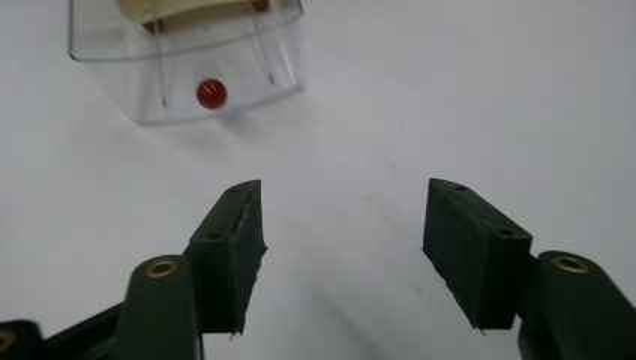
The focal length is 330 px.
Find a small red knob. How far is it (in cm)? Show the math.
Pixel: (212, 93)
Opposite edges: (212, 78), (212, 108)
Size in pixels = 108 - 78 = 30 px
Actual size ≈ 1.6 cm
Distance = focal length · actual size / size in pixels = 330 · 1.6 / 30 = 17.6 cm
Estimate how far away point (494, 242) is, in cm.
6.8
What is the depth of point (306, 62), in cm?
24.8
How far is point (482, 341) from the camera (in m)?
0.14
